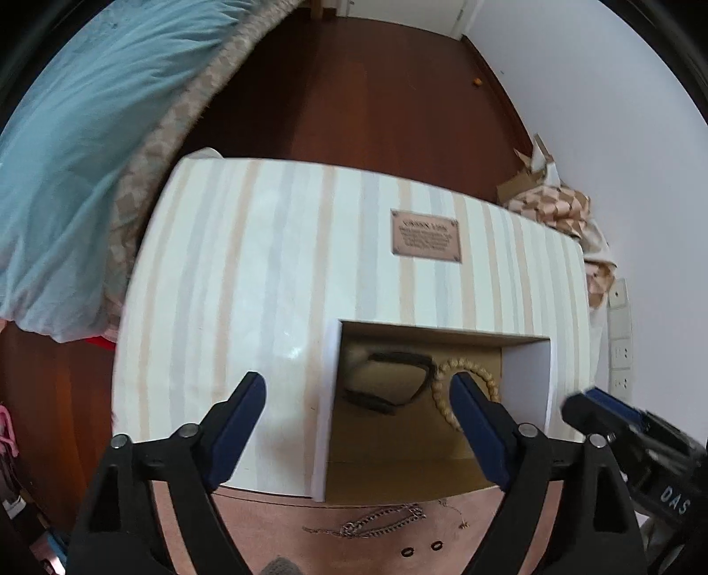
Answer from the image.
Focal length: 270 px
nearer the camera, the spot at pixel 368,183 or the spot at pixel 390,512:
spot at pixel 390,512
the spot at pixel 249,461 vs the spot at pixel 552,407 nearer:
spot at pixel 249,461
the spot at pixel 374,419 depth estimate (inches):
8.5
